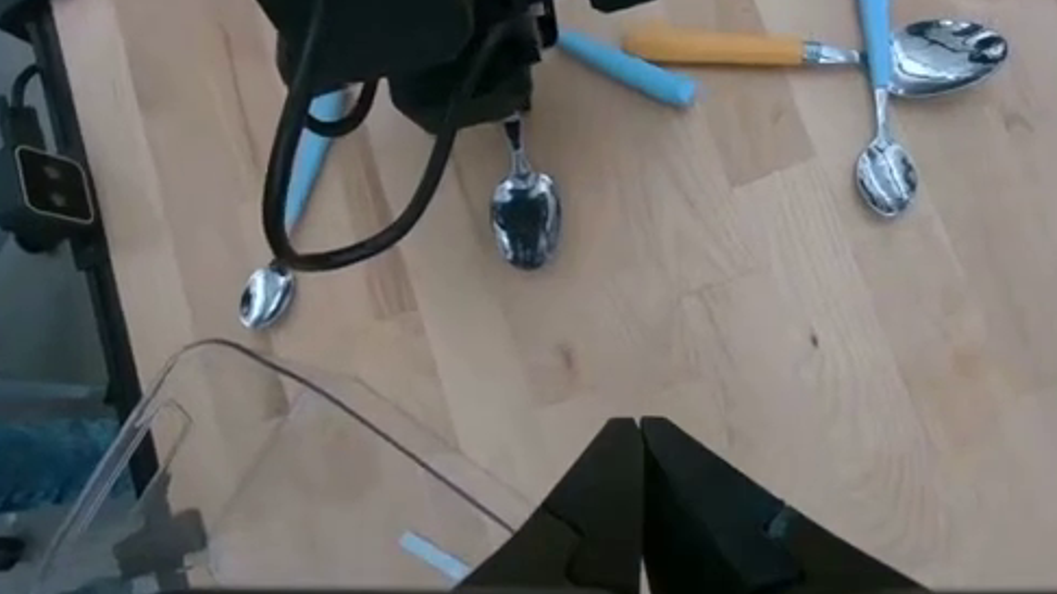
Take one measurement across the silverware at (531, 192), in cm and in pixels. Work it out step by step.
Real size ≈ 3.3 cm
Edges: (494, 192), (555, 192)
Apparent size = 555 - 494 = 61 px
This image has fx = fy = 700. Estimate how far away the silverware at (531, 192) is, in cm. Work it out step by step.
Depth = focal length × real size / apparent size = 700 × 3.3 / 61 = 37.9 cm
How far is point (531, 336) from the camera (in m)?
0.392
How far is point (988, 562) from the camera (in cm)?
34.4
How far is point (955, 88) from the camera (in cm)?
36.4
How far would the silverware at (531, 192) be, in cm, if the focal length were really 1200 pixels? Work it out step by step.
Depth = focal length × real size / apparent size = 1200 × 3.3 / 61 = 64.9 cm
